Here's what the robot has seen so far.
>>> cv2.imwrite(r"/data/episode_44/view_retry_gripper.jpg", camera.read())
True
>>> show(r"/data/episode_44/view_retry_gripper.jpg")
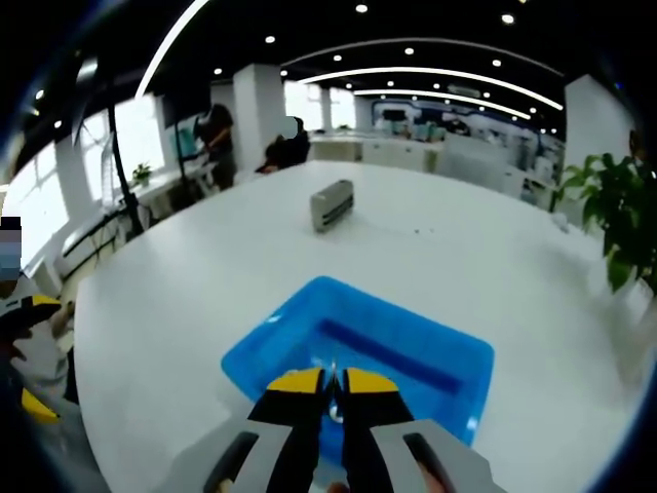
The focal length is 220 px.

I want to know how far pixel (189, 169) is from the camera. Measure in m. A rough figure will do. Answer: Roughly 1.56 m
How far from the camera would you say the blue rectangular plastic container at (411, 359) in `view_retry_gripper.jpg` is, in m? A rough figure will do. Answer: Roughly 0.17 m
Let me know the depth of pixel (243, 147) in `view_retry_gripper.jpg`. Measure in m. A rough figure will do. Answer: Roughly 3.07 m
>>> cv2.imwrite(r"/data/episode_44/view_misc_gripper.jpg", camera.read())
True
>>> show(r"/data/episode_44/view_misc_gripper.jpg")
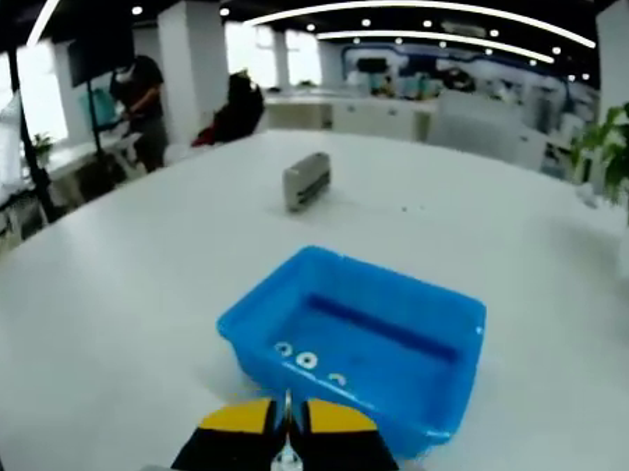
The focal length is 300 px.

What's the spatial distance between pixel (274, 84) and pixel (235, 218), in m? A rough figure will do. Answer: Roughly 5.35 m
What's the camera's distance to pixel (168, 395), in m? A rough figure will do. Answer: Roughly 0.19 m
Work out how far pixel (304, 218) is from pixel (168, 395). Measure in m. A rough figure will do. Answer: Roughly 0.31 m
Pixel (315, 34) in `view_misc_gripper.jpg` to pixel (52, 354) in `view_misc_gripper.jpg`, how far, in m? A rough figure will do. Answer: Roughly 6.37 m
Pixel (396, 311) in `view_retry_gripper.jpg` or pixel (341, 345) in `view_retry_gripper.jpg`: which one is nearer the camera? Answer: Pixel (396, 311) in `view_retry_gripper.jpg`
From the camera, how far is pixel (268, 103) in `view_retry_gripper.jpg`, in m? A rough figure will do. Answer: Roughly 2.76 m
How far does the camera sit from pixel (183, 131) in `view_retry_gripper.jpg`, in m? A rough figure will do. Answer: Roughly 1.08 m
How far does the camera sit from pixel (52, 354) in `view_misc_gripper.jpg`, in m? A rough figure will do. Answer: Roughly 0.20 m
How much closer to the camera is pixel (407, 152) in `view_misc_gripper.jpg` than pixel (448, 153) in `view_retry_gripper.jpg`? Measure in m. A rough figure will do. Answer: 0.28 m
